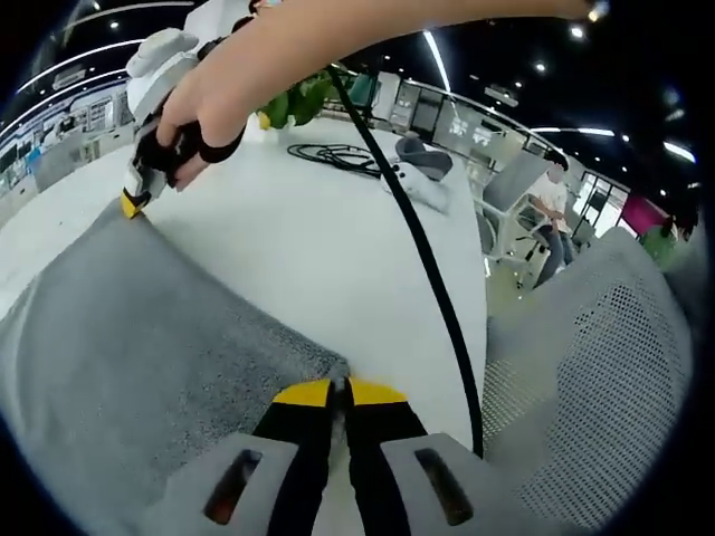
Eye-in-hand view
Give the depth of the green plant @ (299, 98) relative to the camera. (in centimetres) 41.3 cm
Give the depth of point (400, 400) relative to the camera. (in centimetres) 8.6 cm
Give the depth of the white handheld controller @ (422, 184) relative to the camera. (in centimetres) 37.9 cm
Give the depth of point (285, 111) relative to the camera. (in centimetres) 41.7 cm
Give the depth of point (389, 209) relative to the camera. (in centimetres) 34.2 cm
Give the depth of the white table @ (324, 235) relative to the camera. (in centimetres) 25.1 cm
